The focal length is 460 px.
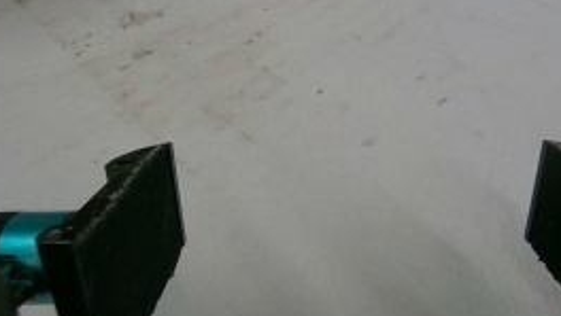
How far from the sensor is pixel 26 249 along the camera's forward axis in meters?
0.077

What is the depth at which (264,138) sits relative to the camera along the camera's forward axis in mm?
163

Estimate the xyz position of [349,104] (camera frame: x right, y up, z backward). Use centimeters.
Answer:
(2.5, 1.9, -16.8)

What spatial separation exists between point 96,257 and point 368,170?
94 millimetres

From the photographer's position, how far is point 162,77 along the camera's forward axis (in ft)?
0.640

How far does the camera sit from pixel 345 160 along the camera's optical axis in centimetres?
15.1

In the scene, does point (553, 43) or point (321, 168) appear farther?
point (553, 43)

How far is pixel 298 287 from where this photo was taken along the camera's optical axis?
123 millimetres

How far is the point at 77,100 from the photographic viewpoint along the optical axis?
0.193 metres

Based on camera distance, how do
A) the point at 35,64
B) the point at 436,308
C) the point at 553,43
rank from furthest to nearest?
the point at 35,64
the point at 553,43
the point at 436,308

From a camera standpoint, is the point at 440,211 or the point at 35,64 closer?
the point at 440,211

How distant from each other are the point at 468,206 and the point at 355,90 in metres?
0.063

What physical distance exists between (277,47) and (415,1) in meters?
0.066

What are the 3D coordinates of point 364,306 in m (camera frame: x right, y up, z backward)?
(0.022, -0.039, -0.116)

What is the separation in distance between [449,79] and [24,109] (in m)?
0.167

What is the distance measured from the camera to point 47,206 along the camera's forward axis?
0.516 feet

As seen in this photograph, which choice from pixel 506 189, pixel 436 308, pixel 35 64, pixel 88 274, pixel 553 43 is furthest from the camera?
pixel 35 64

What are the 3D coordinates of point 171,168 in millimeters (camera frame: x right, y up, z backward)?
(-24, -3, -105)

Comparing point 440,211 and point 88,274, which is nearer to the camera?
point 88,274

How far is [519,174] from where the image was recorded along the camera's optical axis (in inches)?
5.35

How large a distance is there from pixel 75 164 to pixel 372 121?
10.5cm

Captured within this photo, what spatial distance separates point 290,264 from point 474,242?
0.052 metres

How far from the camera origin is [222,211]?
0.474 feet
